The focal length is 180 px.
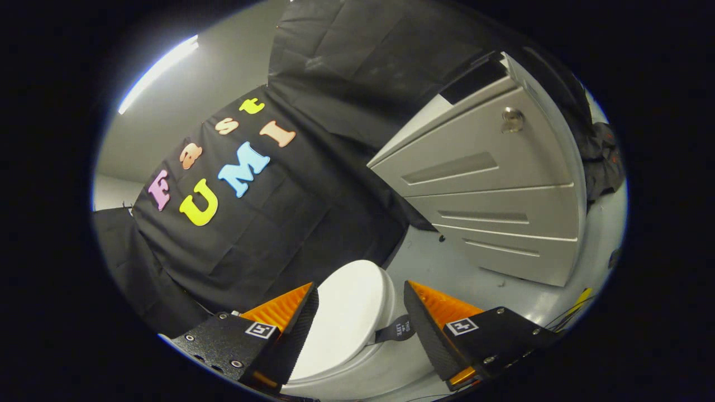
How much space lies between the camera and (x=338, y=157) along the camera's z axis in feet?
3.958

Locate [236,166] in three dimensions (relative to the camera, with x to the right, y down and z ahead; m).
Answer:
(-0.944, -0.363, 1.086)

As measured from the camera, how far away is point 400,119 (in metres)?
0.817

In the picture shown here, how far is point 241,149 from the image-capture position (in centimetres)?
111.8

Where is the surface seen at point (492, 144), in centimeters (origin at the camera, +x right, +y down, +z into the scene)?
(13.0, -7.4, 14.0)

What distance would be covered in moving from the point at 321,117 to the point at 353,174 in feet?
1.727

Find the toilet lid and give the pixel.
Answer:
[346,313]

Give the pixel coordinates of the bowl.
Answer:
(385, 371)

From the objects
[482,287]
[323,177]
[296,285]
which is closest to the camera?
[482,287]

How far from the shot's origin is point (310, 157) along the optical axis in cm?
121.6

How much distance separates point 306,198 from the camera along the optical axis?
1.155 metres

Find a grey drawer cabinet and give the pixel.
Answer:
(492,190)

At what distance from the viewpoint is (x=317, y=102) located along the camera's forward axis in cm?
106.4

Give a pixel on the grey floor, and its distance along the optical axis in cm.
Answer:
(474,279), 56.1 cm

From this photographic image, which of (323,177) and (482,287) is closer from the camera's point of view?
(482,287)

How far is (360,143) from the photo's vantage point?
1.080 metres

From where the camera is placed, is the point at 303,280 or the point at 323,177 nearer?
the point at 303,280

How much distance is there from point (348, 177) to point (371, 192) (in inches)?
7.89

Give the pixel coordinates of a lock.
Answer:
(512, 119)

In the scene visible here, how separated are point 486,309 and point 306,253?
101.3cm

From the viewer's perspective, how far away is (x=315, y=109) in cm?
109.9

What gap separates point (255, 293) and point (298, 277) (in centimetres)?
33.6
